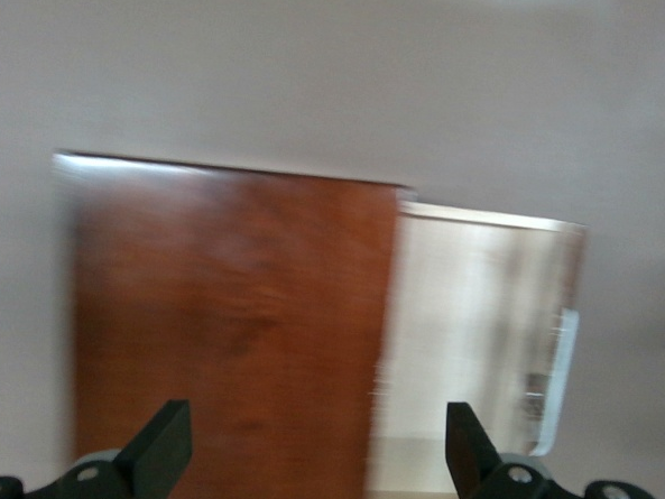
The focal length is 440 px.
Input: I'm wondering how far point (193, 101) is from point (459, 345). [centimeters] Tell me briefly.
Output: approx 43.6 centimetres
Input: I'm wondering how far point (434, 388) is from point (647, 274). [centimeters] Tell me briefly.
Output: approx 32.8 centimetres
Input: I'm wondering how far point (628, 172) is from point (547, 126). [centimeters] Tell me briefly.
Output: approx 12.5 centimetres
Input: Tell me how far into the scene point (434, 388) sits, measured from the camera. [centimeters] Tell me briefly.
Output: It's about 53.8 centimetres away.
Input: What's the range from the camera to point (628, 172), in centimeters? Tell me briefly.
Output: It's about 54.8 centimetres away.
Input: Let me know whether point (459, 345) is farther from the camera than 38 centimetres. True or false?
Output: True
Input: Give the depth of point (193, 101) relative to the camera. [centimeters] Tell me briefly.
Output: Point (193, 101) sits about 52.7 centimetres away.
